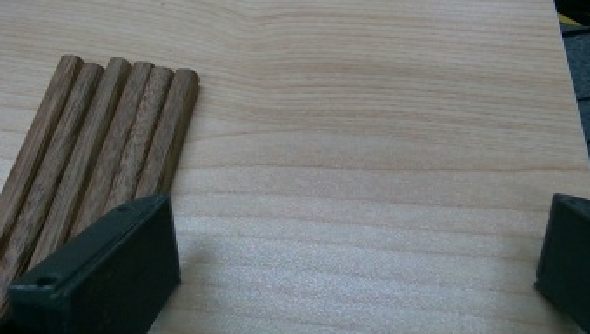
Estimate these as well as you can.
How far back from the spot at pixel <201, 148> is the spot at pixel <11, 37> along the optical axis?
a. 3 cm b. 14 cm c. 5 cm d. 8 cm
a. 3 cm
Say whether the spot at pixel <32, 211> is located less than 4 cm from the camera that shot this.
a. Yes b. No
b. No
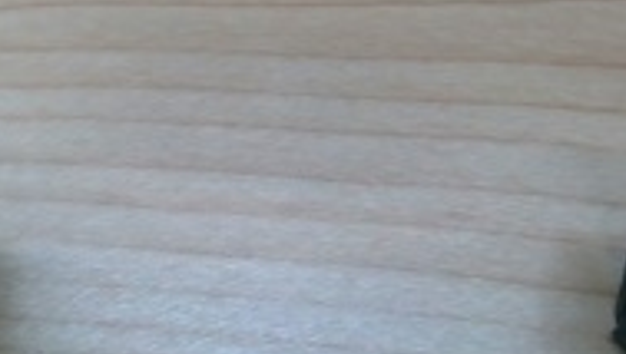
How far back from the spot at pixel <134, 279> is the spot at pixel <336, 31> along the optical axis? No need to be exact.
2 cm.
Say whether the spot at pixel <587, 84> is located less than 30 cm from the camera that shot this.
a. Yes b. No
a. Yes
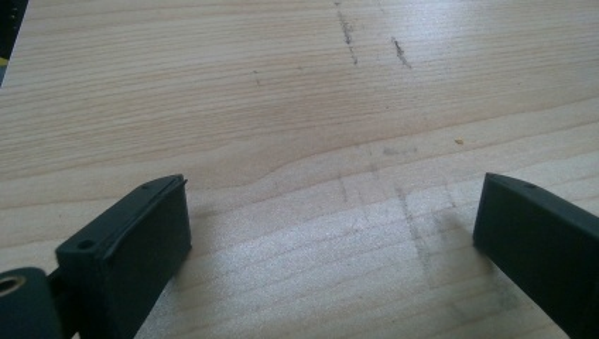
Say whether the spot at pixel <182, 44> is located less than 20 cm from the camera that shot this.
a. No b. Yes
b. Yes
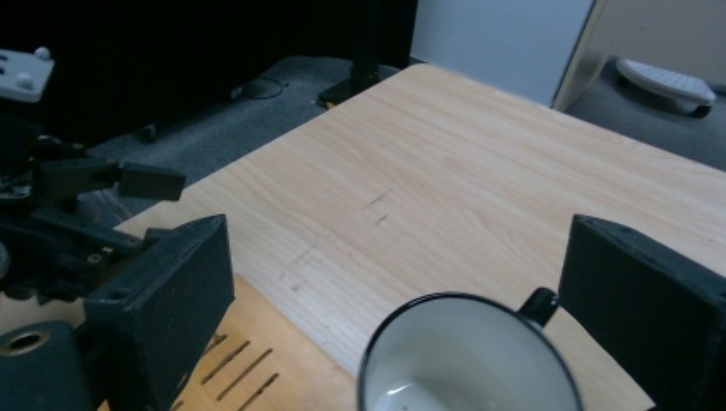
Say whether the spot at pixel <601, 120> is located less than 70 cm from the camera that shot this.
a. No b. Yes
a. No
